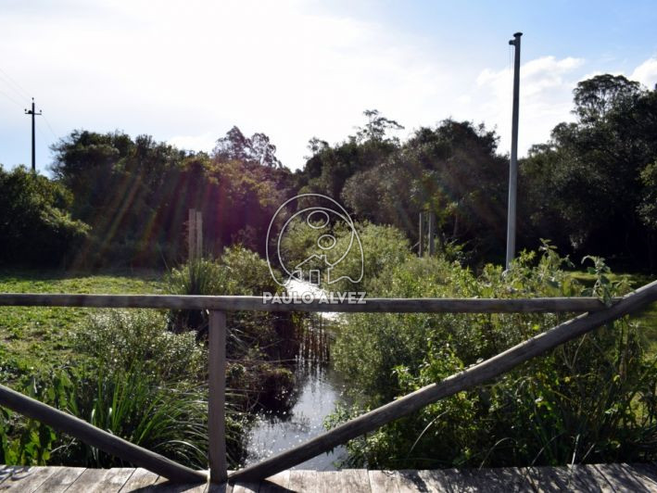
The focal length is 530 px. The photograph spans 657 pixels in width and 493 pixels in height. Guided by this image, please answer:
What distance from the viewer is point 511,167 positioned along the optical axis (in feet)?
31.1

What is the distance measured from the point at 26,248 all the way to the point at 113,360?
14.8 metres

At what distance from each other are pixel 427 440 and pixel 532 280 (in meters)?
1.26

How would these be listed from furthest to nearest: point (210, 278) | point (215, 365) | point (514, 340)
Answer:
point (210, 278)
point (514, 340)
point (215, 365)

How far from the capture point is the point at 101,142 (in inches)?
1003

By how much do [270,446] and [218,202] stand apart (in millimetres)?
18153

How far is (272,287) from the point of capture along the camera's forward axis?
10.5m

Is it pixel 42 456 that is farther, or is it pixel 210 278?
pixel 210 278

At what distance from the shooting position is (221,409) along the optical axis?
245 cm

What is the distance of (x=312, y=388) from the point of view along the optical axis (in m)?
7.08

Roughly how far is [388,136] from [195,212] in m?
25.7

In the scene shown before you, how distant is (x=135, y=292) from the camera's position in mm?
11619

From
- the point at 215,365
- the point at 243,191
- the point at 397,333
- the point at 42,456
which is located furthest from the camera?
the point at 243,191

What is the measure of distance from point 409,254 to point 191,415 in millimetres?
9108

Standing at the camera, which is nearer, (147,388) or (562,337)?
(562,337)

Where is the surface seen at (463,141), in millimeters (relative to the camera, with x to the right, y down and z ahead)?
(5543, -4313, 21903)

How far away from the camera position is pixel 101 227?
1978 cm

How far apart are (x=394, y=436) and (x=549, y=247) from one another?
1.61m

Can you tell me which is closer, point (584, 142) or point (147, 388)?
point (147, 388)

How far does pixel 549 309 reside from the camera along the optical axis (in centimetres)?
249

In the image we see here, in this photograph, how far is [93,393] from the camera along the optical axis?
339 centimetres

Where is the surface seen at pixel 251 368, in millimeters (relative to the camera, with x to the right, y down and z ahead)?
(-926, 1466, 6379)

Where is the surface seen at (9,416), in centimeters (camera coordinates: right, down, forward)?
(-216, 115, 357)
